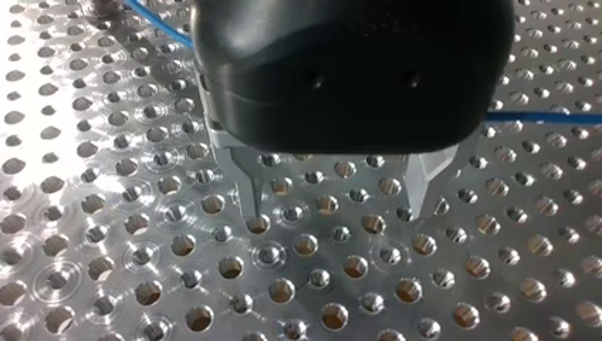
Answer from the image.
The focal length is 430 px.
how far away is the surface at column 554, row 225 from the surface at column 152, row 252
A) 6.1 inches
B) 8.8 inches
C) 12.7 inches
A
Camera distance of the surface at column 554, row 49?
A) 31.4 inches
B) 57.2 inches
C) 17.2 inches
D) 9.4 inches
D
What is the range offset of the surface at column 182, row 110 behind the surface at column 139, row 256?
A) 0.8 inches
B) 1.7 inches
B
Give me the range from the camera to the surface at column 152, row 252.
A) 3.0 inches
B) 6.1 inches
B
